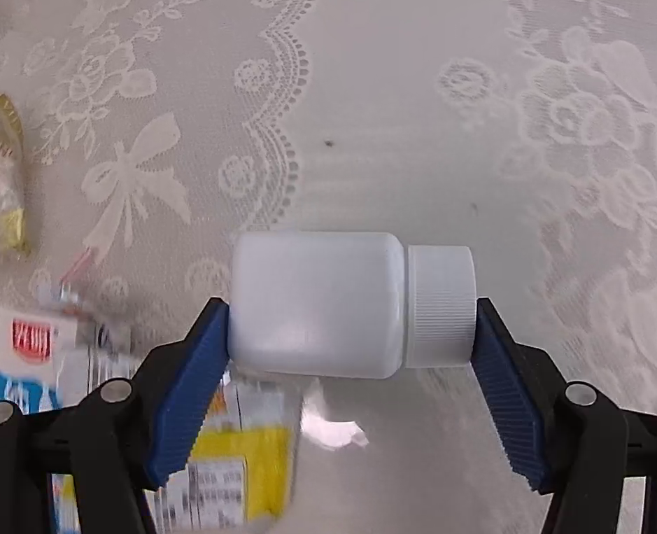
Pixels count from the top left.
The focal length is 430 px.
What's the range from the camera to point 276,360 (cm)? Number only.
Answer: 11.1
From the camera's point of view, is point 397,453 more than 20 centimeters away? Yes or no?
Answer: No
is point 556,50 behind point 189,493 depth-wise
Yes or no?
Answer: Yes
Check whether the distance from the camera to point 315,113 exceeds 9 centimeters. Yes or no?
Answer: Yes
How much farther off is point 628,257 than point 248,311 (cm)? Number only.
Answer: 4.5
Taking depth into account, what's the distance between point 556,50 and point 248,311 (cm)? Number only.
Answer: 19.1
